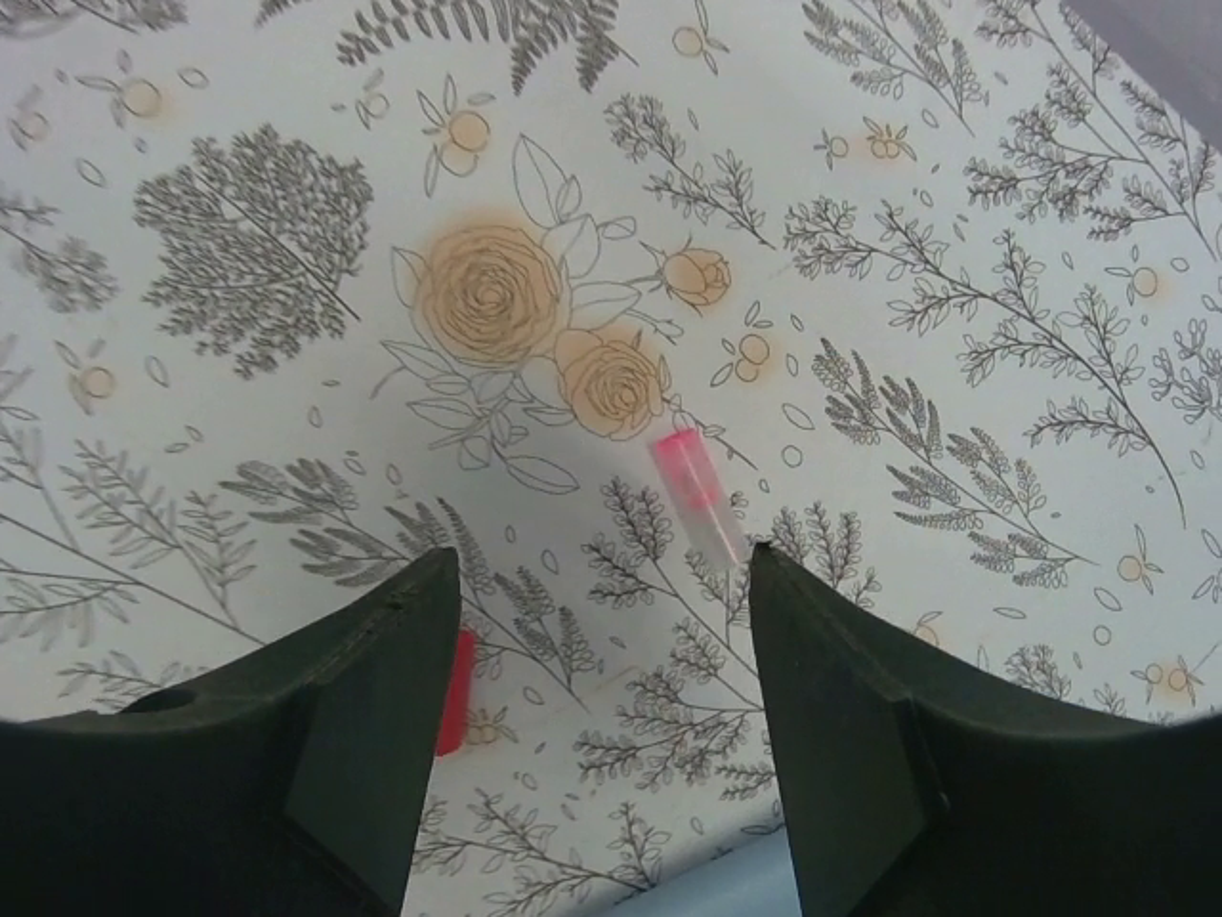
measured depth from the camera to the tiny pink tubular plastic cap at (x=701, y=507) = 21 centimeters.
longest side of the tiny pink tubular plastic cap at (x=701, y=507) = 4 centimeters.
